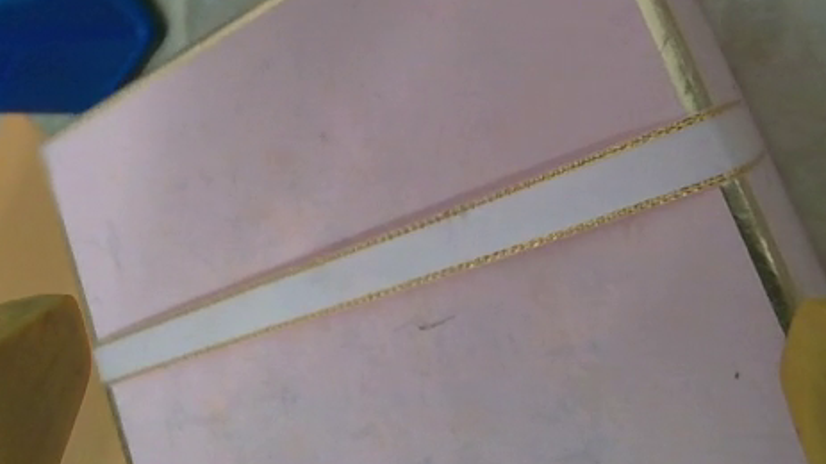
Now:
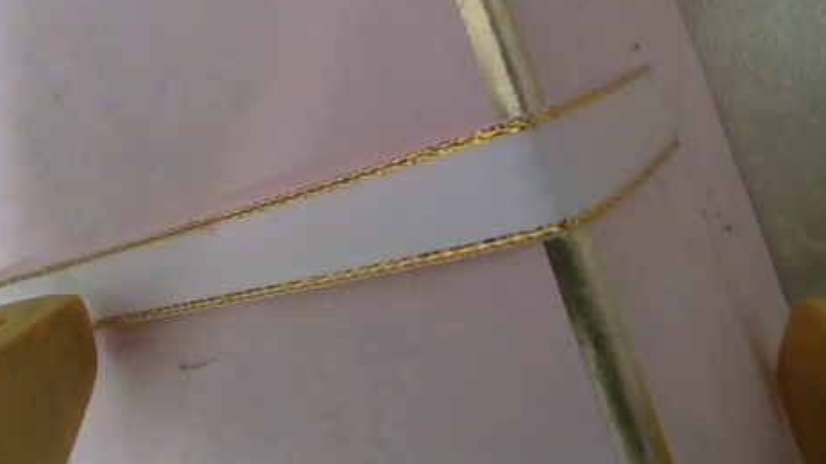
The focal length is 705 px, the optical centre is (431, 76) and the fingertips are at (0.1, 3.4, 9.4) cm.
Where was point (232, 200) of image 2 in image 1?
[480, 192]
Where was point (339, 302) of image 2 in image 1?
[568, 253]
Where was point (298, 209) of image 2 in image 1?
[542, 188]
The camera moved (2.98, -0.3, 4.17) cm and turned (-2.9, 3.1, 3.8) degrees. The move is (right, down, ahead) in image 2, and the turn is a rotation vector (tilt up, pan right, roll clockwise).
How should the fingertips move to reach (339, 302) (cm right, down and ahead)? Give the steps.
Same point in image 1: (568, 253)
Lens distortion: small
Corrected for the turn = (568, 253) rotated by (2.9, -3.1, -3.8) degrees = (538, 206)
Shift in x = 538 - 339 = 199 px
Pixels from centre = 538 - 431 = 107 px
Depth = (focal length * move right - pixels from centre * move ahead) / shift = (705 * 2.98 - 107 * 4.17) / 199 = (2100.9 - 446.19) / 199 = 1654.71 / 199 = 8.3 cm
Right of the camera = (x - centre x) * depth / focal length = (339 - 431) * 8.3 / 705 = -1.1 cm
Down from the camera = (y - centre y) * depth / focal length = (302 - 76) * 8.3 / 705 = 2.7 cm
From the fingertips = (right, down, depth) - fingertips = (-1.1, 2.7, 8.3) - (0.1, 3.4, 9.4) = (-1.2, -0.7, -1.1) cm
Would the fingertips close on that exact spot? maybe
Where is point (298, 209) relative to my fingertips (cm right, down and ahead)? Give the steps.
Same point in image 1: (542, 188)
Lens distortion: small
Corrected for the turn = (542, 188) rotated by (2.9, -3.1, -3.8) degrees = (509, 145)
Shift in x = 509 - 298 = 211 px
Pixels from centre = 509 - 431 = 78 px
Depth = (focal length * move right - pixels from centre * move ahead) / shift = (705 * 2.98 - 78 * 4.17) / 211 = (2100.9 - 325.26) / 211 = 1775.64 / 211 = 8.4 cm
Right of the camera = (x - centre x) * depth / focal length = (298 - 431) * 8.4 / 705 = -1.6 cm
Down from the camera = (y - centre y) * depth / focal length = (209 - 76) * 8.4 / 705 = 1.6 cm
From the fingertips = (right, down, depth) - fingertips = (-1.6, 1.6, 8.4) - (0.1, 3.4, 9.4) = (-1.7, -1.8, -1.0) cm
Would the fingertips close on that exact spot? no
